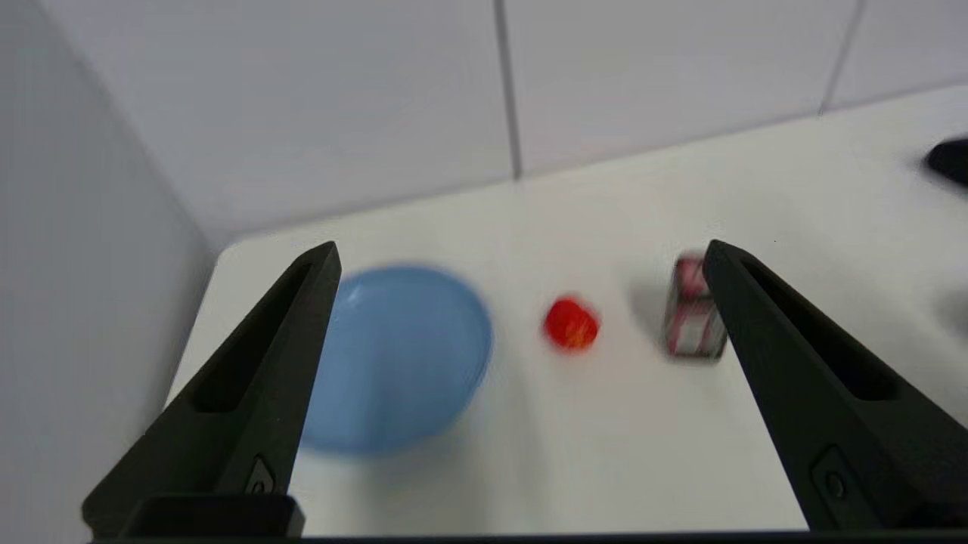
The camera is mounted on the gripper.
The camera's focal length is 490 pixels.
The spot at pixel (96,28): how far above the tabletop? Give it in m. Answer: 0.246
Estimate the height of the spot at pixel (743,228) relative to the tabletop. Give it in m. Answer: 0.000
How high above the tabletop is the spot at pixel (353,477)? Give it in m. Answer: 0.000
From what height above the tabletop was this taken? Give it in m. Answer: 0.336
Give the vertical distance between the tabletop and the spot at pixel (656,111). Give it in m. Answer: 0.049
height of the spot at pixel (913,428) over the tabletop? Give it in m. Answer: 0.264
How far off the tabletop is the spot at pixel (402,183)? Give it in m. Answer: 0.023
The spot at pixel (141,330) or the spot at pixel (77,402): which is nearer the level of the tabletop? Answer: spot at pixel (141,330)
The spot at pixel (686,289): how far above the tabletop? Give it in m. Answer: 0.079
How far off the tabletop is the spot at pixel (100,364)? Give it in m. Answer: 0.056
